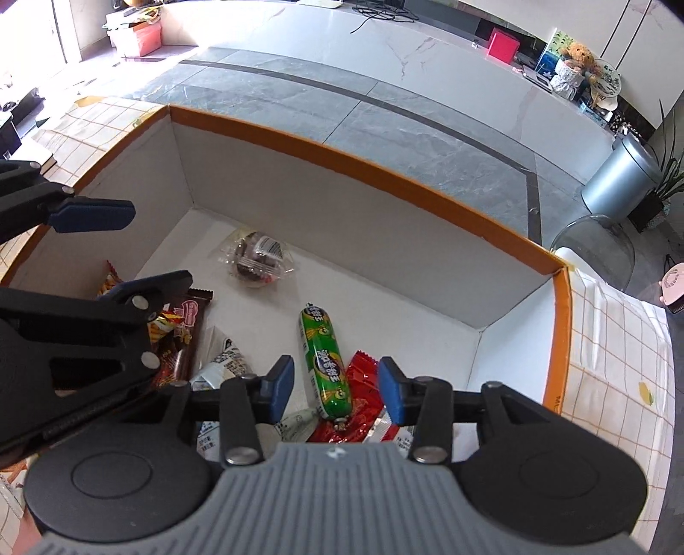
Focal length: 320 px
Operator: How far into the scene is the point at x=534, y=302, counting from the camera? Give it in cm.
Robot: About 17.7 cm.
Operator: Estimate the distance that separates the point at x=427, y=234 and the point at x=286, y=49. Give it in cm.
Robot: About 154.2 cm.
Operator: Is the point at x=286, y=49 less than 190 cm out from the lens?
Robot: Yes.
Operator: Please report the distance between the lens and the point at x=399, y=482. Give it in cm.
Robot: About 5.0 cm.
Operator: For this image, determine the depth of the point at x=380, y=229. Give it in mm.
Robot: About 202 mm.
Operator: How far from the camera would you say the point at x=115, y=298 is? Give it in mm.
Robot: About 96 mm.
